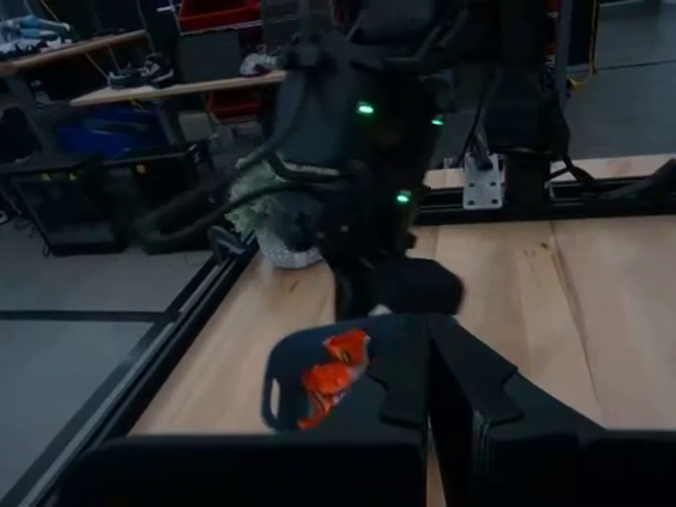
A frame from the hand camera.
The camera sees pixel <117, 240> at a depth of 8.5 feet.
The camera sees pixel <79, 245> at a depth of 8.8 feet.
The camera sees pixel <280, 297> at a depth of 1.7 feet.
